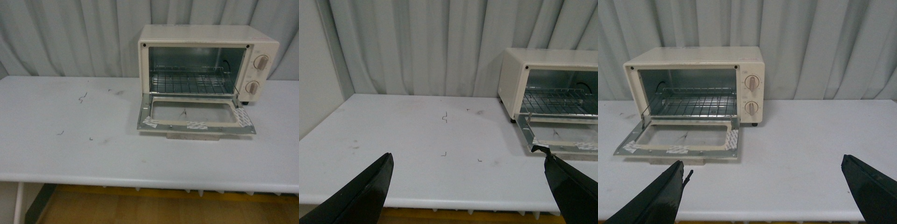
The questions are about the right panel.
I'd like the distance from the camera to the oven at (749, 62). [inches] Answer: 19.3 in
